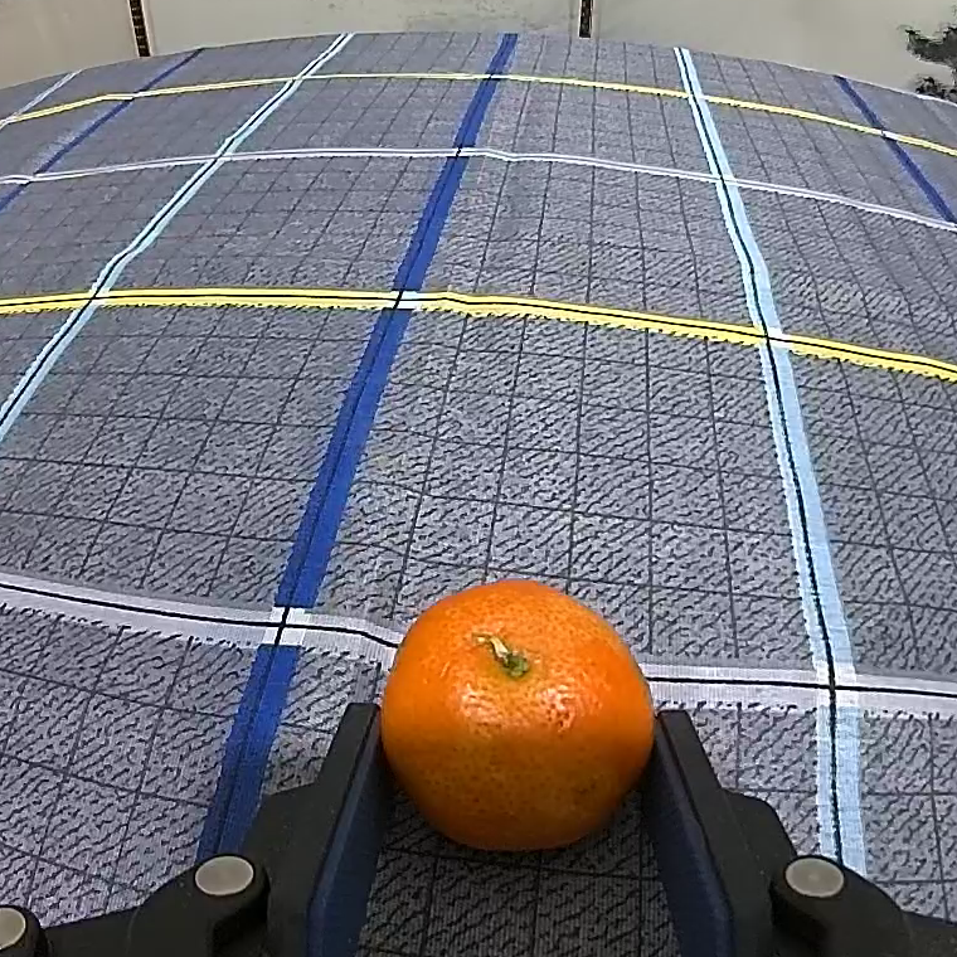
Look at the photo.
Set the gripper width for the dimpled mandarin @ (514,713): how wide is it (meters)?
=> My estimate is 0.038 m.
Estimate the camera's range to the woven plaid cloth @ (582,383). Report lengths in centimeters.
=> Somewhere near 18.6 cm.
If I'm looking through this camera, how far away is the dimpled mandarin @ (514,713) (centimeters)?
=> Somewhere near 9.9 cm.
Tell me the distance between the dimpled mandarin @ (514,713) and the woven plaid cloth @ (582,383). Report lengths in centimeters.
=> My estimate is 10.7 cm.
